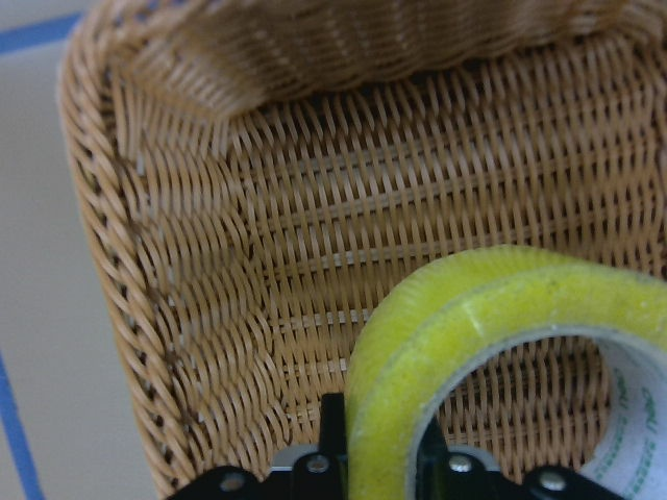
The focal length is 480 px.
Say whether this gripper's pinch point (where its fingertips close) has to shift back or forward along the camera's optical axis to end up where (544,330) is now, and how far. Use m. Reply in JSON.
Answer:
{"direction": "back", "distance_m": 0.026}

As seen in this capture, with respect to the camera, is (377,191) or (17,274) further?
(17,274)

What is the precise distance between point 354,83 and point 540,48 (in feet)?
0.27

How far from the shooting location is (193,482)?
0.357 ft

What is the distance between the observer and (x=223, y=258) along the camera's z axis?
0.21 meters

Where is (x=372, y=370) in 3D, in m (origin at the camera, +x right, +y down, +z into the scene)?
(0.011, 0.036, 0.146)

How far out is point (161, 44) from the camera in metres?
0.16

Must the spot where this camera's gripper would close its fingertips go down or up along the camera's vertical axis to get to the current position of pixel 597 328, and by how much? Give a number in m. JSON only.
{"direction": "up", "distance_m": 0.036}

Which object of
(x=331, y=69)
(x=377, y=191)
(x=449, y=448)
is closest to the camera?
(x=449, y=448)

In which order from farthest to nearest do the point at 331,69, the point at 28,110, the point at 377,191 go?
the point at 28,110, the point at 377,191, the point at 331,69

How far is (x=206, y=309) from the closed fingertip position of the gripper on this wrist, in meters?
0.09

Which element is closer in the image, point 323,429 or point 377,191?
point 323,429

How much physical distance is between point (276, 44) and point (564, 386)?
0.20 m

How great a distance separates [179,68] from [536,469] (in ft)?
0.56

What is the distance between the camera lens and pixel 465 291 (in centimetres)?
14.0

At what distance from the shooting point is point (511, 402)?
0.753ft

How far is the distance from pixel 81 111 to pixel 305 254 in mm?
108

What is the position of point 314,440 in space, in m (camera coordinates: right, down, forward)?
(-0.011, 0.092, 0.236)

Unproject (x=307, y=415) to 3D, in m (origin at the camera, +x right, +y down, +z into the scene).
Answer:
(-0.014, 0.080, 0.236)

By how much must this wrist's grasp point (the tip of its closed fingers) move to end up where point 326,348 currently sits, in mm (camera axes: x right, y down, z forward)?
(-17, -11, 73)

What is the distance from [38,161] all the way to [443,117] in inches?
8.04

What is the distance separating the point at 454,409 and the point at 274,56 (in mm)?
176

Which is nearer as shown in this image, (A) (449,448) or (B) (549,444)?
(A) (449,448)

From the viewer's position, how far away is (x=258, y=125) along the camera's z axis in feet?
0.71

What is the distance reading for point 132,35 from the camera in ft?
0.50

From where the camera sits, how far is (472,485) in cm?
11.1

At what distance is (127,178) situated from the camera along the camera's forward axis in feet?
0.56
